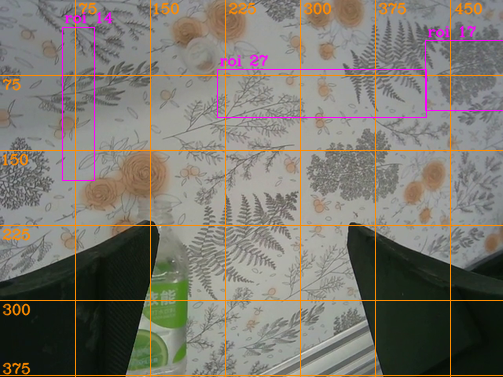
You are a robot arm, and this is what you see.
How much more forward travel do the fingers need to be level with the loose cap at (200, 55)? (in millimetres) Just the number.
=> 211
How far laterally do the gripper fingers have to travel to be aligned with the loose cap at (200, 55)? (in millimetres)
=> left: 51
